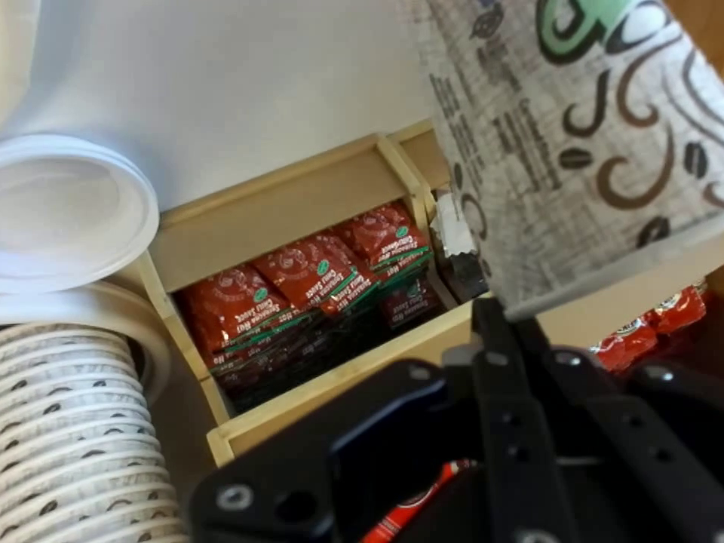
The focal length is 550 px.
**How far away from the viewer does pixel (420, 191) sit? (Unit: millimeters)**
336 millimeters

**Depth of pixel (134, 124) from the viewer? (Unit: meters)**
0.271 meters

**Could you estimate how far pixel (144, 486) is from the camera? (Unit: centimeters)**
28.3 centimeters

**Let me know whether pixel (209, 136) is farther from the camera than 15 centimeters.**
yes

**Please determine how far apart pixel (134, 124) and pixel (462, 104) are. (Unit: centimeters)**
18.7 centimeters

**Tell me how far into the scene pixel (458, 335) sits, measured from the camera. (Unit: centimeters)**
28.9 centimeters

